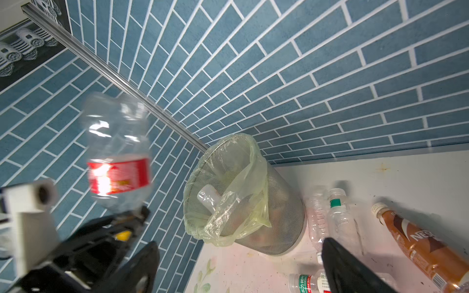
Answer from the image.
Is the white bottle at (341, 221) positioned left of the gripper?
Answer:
no
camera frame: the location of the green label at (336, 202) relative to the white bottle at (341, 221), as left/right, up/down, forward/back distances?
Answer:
left: 1.5 centimetres, up: 4.8 centimetres, back: 0.4 centimetres
